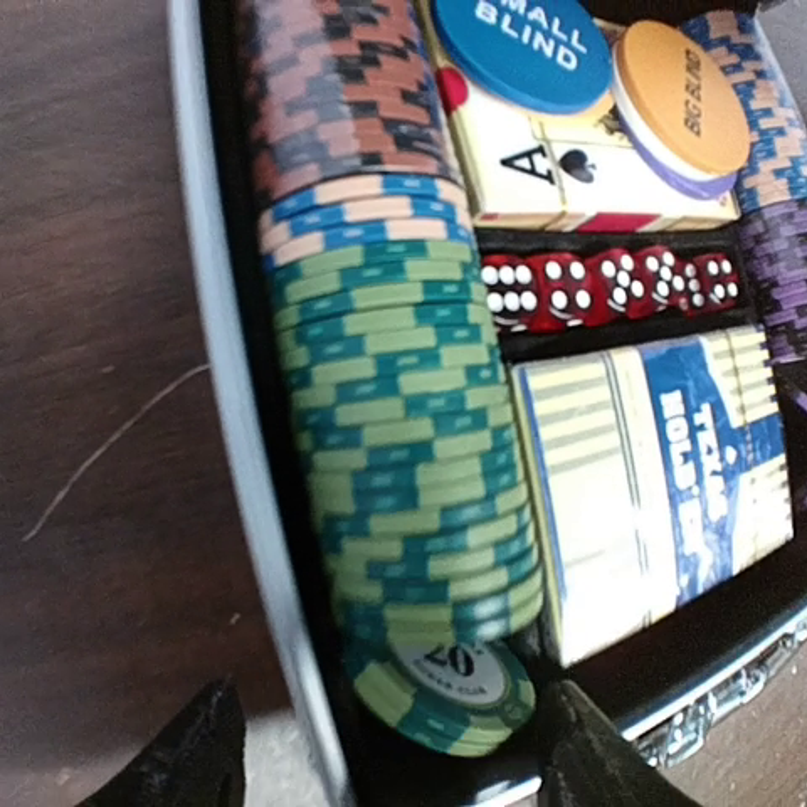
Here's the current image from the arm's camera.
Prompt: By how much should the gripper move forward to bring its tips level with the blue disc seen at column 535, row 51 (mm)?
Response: about 71 millimetres

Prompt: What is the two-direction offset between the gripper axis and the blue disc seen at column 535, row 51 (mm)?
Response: 33 millimetres right, 119 millimetres up

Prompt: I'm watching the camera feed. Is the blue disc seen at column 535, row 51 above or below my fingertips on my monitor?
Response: above

